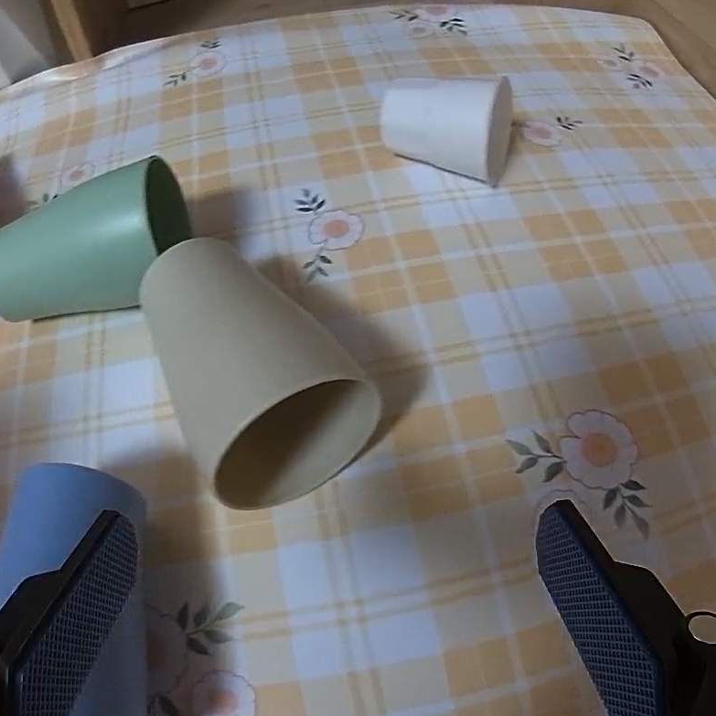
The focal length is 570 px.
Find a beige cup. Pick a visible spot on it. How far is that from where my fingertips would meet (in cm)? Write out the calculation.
Where the fingertips would meet: at (336, 527), depth: about 12.9 cm
Beige cup: at (227, 314), depth: about 20.7 cm
Ahead = object depth - fingertip depth = 20.7 - 12.9 = 7.8 cm
Right of the fingertips: about -4.0 cm
Down from the fingertips: about -5.8 cm
Distance = sqrt(ahead^2 + right^2 + down^2) = sqrt(7.8^2 + (-4.0)^2 + (-5.8)^2) = 10.5 cm
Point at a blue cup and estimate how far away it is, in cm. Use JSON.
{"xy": [54, 507], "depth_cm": 18.2}
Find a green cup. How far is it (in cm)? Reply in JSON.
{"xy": [84, 251], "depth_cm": 24.1}
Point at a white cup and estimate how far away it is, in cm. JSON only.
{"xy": [450, 123], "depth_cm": 28.4}
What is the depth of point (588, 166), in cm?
32.7
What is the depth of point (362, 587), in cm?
21.3
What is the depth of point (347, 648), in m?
0.202
